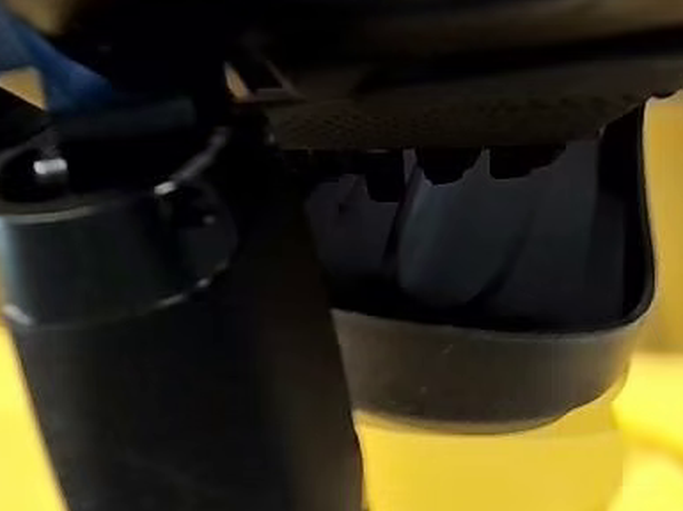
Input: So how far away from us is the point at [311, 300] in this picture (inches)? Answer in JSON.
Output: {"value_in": 2.6}
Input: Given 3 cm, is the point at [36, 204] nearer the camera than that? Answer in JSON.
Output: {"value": false}
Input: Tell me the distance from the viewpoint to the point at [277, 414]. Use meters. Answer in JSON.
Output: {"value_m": 0.061}
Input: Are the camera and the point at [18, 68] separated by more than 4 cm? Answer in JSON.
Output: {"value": true}
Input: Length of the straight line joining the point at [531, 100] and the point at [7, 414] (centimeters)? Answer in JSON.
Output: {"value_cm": 18.2}
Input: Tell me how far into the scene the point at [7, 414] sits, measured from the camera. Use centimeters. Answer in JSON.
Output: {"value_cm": 17.6}
